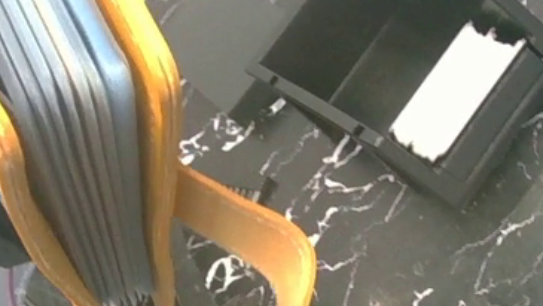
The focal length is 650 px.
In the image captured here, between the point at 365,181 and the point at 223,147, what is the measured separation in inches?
6.08

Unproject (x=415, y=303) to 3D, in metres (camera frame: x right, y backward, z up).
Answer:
(0.090, -0.391, -0.095)

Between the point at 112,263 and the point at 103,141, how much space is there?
0.029 m

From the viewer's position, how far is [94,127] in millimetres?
95

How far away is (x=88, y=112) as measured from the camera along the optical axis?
0.094 meters

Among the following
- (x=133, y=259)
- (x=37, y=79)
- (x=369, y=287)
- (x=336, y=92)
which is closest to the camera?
(x=37, y=79)

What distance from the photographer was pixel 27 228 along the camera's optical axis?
0.099 metres

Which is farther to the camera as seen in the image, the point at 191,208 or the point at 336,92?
the point at 336,92

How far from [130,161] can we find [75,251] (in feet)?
0.063

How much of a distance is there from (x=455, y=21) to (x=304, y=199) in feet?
0.552

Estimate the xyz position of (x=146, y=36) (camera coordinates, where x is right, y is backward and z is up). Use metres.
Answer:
(-0.016, -0.092, 0.015)

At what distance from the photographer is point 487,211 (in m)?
0.390

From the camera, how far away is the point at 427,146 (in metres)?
0.378

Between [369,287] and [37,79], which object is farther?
[369,287]

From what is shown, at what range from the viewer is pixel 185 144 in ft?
1.977

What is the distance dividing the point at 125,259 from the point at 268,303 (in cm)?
35.7

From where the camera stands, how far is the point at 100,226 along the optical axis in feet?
0.357

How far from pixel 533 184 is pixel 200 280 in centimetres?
26.9

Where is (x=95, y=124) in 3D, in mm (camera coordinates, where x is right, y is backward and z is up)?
(-24, -95, 4)

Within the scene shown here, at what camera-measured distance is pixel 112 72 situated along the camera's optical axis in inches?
3.69

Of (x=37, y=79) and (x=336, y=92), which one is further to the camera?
(x=336, y=92)

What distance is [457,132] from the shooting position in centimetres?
37.1

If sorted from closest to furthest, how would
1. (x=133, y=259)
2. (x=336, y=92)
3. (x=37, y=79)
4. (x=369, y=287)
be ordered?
(x=37, y=79), (x=133, y=259), (x=369, y=287), (x=336, y=92)
